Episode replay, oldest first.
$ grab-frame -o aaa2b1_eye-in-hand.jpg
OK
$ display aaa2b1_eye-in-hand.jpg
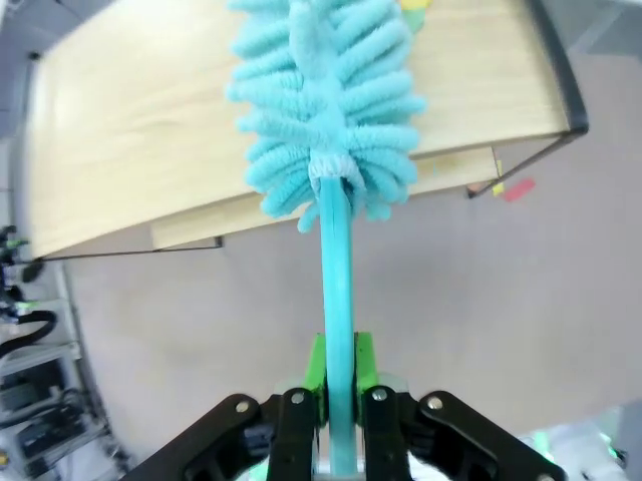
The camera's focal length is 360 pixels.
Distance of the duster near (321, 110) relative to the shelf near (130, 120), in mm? 163
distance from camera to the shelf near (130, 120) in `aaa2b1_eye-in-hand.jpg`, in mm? 210
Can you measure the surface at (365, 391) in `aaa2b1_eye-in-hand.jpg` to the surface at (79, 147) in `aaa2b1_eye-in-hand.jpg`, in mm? 258
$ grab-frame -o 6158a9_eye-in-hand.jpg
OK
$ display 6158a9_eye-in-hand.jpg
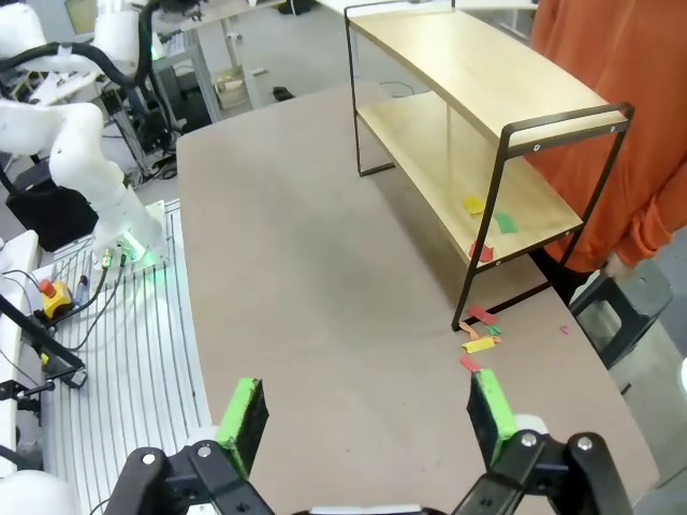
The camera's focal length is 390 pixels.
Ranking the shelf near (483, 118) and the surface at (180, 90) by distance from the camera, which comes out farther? surface at (180, 90)
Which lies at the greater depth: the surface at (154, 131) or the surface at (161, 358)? surface at (154, 131)
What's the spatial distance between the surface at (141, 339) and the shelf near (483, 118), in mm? 803
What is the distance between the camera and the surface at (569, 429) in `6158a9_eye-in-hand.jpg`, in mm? 461
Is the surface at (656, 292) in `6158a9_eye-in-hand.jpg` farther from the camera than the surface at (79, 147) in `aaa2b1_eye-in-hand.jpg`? yes
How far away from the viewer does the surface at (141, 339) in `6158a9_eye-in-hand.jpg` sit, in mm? 785
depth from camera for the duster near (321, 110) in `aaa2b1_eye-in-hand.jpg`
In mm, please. 117
